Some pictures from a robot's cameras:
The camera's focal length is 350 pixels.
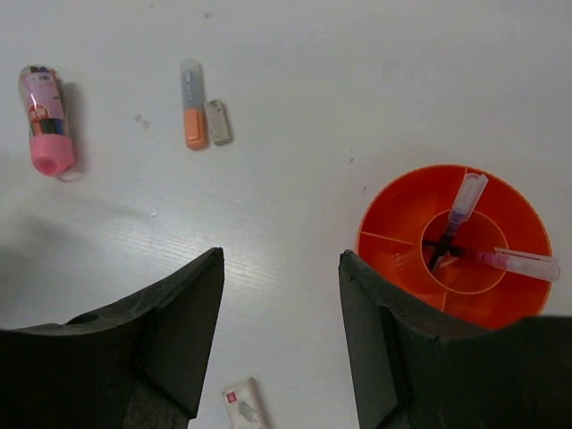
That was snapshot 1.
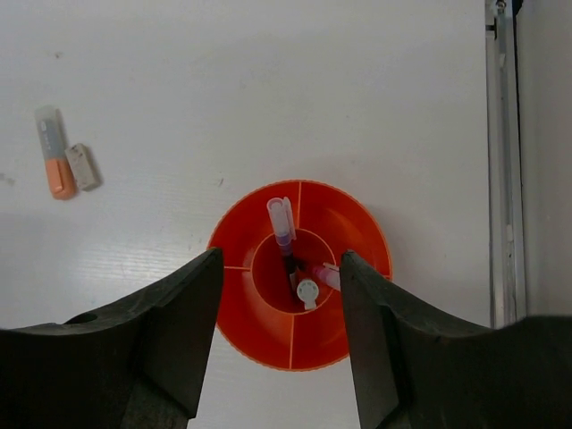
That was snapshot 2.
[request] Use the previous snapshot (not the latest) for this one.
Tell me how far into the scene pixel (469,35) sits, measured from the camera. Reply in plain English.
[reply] The camera is 16.5 inches from pixel (469,35).
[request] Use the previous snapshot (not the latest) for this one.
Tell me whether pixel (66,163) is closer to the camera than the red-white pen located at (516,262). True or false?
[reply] False.
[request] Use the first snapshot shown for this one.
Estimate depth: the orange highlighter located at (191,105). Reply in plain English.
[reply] Around 16.4 inches.
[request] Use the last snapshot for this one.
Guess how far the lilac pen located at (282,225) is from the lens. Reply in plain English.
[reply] Looks like 9.3 inches.
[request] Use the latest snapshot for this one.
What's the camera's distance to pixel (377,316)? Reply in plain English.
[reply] Estimated at 3.3 inches.
